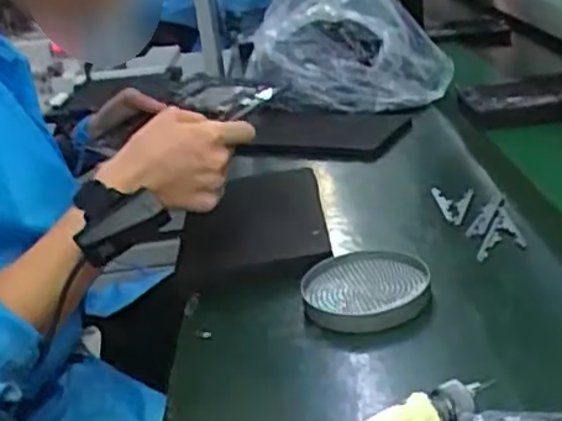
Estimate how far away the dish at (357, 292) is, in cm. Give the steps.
Endpoints: (301, 297), (430, 286)
Real span ≈ 11.7 cm
Span in pixels = √((430 - 301)² + (297 - 286)²) = 129 px
Focal length ≈ 740 px
Distance from the camera = focal length × real span / span in pixels = 740 × 11.7 / 129 = 67.1 cm
